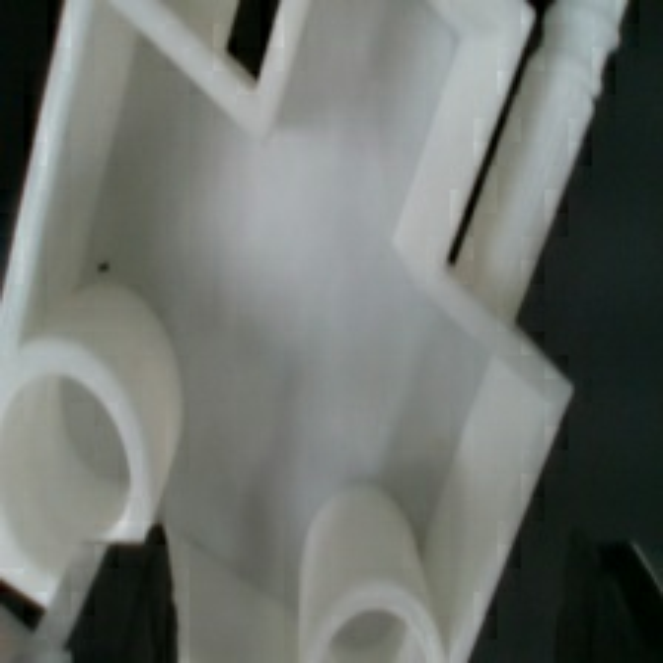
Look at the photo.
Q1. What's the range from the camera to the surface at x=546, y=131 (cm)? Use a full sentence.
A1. In this image, the depth of the surface at x=546, y=131 is roughly 9.7 cm.

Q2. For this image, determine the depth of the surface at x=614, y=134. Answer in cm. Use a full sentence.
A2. In camera coordinates, the surface at x=614, y=134 has a depth of 11.5 cm.

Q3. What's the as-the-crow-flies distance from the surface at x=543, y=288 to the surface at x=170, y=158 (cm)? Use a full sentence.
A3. A string stretched from the surface at x=543, y=288 to the surface at x=170, y=158 would measure 9.4 cm.

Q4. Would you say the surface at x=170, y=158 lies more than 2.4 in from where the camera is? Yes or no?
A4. Yes

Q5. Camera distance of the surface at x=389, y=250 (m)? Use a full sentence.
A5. In camera coordinates, the surface at x=389, y=250 has a depth of 0.115 m.

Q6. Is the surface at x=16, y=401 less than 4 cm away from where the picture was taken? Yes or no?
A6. No

